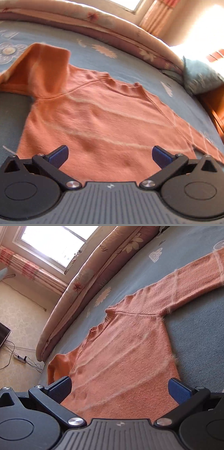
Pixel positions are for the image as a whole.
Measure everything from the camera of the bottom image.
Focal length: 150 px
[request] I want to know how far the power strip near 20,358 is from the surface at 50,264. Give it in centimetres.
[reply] 175 centimeters
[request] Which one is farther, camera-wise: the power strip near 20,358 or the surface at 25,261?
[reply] the surface at 25,261
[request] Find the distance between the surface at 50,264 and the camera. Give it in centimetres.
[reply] 240 centimeters
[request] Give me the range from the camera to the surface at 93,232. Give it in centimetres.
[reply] 201 centimeters
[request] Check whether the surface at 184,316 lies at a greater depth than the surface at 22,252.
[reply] no
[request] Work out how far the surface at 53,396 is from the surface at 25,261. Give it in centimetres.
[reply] 301 centimeters
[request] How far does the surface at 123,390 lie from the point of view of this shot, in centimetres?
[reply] 26 centimeters
